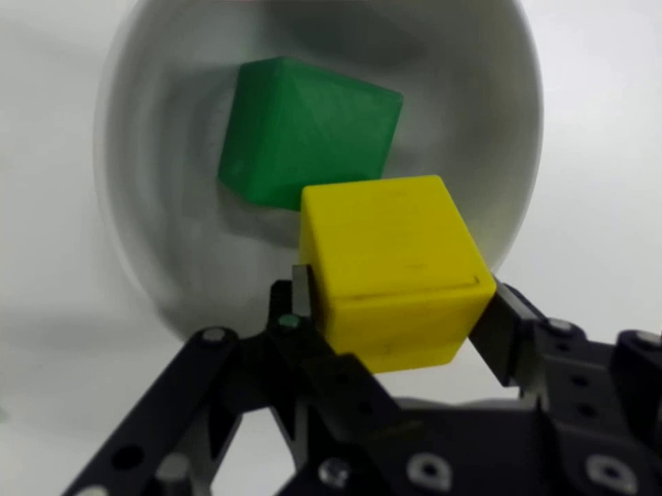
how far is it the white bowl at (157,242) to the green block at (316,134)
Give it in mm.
70 millimetres

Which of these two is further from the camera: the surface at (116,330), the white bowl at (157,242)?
the surface at (116,330)

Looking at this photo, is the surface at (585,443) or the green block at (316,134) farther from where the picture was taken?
the green block at (316,134)

